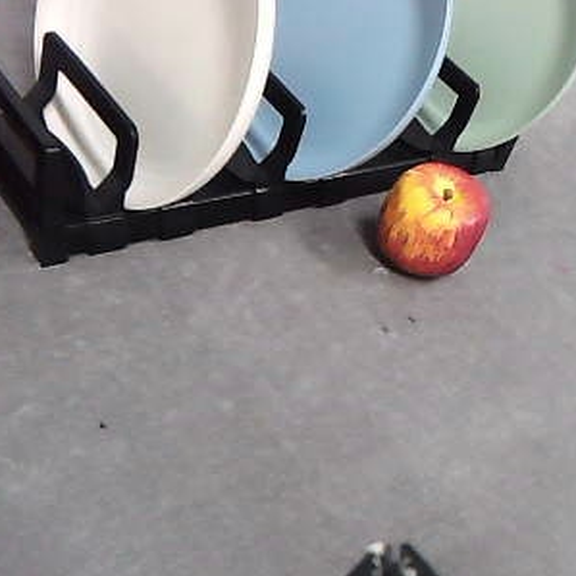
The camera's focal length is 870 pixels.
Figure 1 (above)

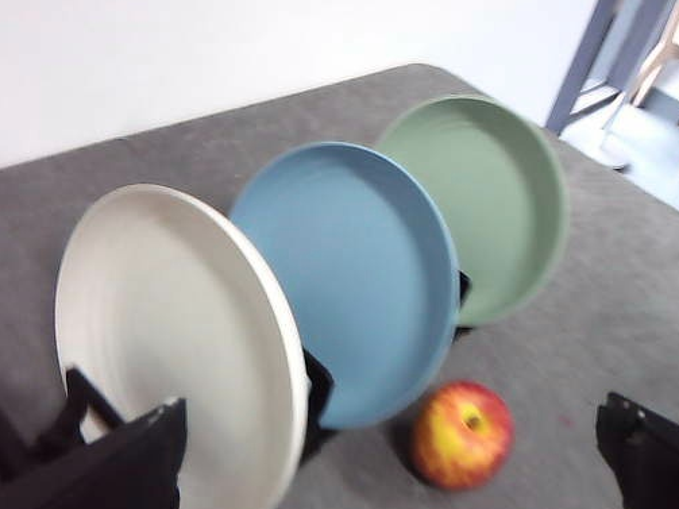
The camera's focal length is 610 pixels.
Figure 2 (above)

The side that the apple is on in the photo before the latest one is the right.
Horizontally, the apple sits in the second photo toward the right.
